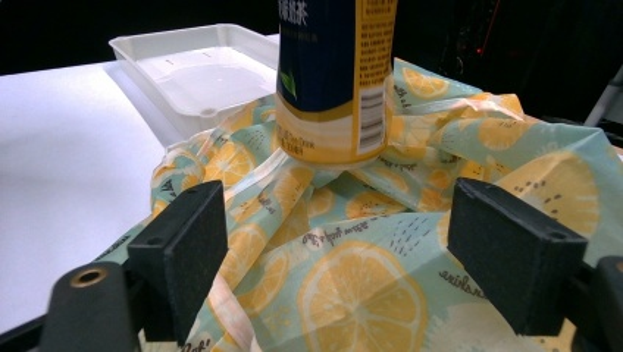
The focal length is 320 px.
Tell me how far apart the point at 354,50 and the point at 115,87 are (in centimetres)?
42.0

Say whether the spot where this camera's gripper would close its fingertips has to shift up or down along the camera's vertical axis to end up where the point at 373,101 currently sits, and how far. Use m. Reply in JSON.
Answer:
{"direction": "up", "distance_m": 0.039}

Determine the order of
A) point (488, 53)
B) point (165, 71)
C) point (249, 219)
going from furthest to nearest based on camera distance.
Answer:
1. point (488, 53)
2. point (165, 71)
3. point (249, 219)

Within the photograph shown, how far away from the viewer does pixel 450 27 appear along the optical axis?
1502 mm

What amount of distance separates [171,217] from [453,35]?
1.815 m

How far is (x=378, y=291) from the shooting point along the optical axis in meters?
0.119

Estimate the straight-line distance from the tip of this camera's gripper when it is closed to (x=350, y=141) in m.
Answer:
0.043

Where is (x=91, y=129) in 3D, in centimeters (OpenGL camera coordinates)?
(-23.5, 4.9, -34.0)

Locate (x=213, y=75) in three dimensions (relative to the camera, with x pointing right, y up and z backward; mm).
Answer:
(-144, 148, -470)

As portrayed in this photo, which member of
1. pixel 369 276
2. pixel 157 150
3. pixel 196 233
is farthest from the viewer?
pixel 157 150

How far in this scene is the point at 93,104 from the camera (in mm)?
387

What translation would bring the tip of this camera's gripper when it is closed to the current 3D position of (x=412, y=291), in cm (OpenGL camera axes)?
(2.7, -3.4, 0.0)

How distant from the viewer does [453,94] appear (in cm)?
22.2

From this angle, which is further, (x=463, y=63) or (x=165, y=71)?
(x=463, y=63)

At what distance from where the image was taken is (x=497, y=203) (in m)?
0.075

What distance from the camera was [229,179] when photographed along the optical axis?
22.3 cm

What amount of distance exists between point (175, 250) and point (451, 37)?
1.815m

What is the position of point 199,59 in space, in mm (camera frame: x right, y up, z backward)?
(-183, 191, -521)

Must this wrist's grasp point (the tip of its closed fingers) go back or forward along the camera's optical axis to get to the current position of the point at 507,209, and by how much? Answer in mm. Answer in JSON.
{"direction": "back", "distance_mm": 40}

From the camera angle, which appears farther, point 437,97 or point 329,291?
point 437,97

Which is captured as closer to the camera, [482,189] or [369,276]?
[482,189]

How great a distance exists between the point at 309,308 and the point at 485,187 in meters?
0.080

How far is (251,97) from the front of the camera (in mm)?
412

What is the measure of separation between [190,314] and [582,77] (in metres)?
2.122

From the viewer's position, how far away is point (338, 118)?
140mm

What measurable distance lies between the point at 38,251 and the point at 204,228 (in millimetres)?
208

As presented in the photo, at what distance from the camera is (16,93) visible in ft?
1.323
